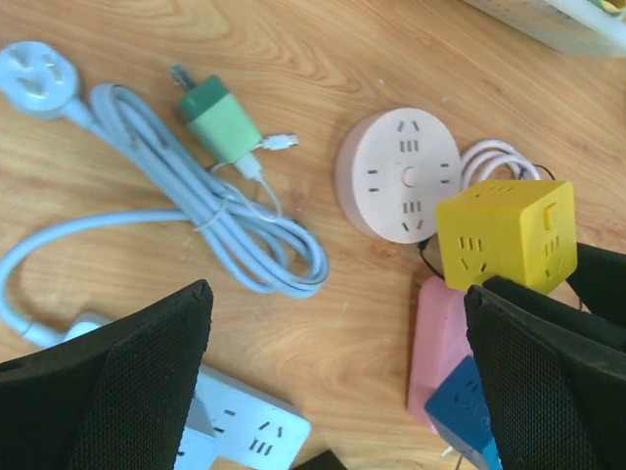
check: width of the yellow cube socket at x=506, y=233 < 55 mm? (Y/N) N
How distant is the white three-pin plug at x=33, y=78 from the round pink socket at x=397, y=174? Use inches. About 8.8 in, straight-line.
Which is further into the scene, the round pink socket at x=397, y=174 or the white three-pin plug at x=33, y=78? The round pink socket sits farther back.
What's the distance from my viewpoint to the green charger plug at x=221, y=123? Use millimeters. Somewhere near 237 mm.
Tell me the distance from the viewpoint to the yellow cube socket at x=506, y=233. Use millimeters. Depth: 226 mm.
